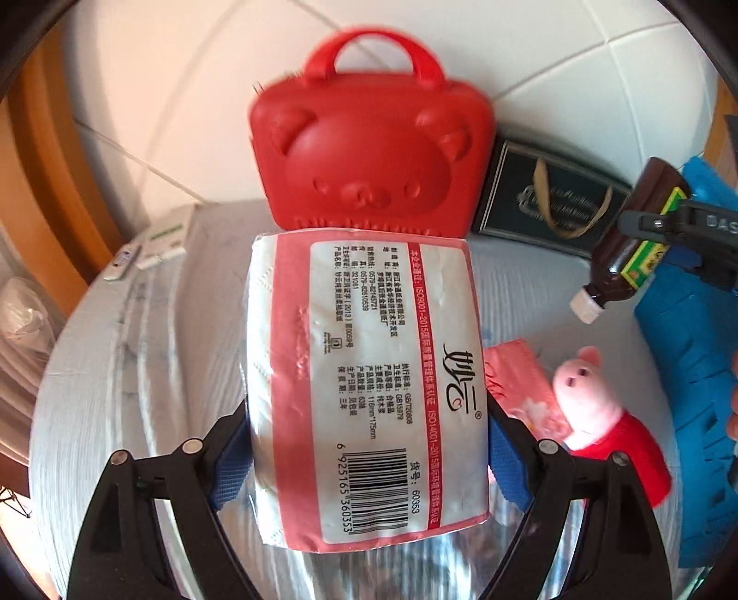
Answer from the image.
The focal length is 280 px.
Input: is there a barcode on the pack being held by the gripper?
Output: yes, there is
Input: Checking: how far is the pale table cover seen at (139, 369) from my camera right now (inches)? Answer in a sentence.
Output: The pale table cover seen at (139, 369) is at a depth of 10 inches.
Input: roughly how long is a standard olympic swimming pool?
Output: 50 metres
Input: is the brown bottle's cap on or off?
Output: it's on
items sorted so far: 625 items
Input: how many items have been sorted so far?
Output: 625 items
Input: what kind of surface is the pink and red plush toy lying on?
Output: a table with a pale, shiny cover
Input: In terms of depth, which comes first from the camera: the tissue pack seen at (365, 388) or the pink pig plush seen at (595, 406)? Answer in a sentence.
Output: In the comparison between the tissue pack seen at (365, 388) and the pink pig plush seen at (595, 406), the closer to the camera is the tissue pack.
